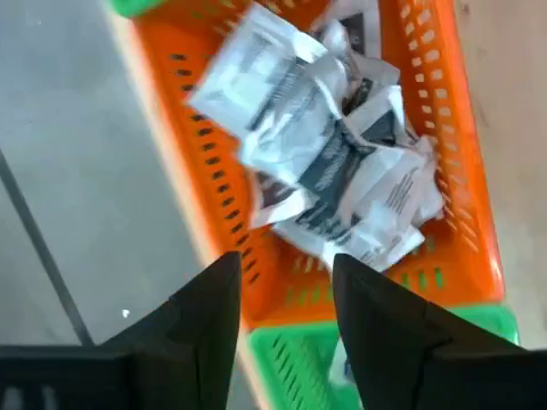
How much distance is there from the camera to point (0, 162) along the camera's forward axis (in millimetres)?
1397

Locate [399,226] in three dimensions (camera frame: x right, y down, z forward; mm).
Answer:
(53, 9, 159)

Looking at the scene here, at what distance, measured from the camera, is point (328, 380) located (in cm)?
22.6

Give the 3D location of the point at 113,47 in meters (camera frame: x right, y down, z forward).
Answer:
(-0.490, -0.482, 1.110)

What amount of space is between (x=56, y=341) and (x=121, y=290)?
1.784 ft

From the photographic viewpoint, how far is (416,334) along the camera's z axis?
0.210 feet

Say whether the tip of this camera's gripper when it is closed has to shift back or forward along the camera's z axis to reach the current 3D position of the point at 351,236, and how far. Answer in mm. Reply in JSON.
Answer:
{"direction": "forward", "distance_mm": 53}

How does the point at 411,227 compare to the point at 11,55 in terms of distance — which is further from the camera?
the point at 11,55

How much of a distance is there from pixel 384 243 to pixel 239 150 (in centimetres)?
7.5

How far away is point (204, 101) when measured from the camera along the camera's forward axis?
14.2cm

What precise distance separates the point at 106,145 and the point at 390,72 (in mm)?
1264

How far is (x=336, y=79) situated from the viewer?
132 millimetres

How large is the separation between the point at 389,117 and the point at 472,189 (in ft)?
0.13

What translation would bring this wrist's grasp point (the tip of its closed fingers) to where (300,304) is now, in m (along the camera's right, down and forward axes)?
(0.006, 0.027, 0.064)

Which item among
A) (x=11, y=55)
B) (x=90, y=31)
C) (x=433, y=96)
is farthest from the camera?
(x=11, y=55)

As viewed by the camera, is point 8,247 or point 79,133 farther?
point 8,247

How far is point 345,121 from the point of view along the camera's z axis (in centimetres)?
13.3

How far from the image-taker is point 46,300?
5.214 ft

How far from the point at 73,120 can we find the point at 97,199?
0.29 metres

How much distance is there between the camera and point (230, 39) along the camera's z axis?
0.14 metres

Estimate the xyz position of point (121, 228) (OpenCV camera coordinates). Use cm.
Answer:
(-55.9, 8.6, 133.5)

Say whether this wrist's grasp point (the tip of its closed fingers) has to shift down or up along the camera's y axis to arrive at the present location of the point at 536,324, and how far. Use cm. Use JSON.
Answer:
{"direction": "down", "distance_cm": 4.1}

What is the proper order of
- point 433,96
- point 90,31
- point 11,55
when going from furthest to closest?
1. point 11,55
2. point 90,31
3. point 433,96

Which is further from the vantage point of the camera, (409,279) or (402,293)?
(409,279)

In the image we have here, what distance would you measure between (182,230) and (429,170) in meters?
1.17

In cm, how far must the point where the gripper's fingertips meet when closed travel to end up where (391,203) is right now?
6.6

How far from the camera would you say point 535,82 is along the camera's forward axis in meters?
0.16
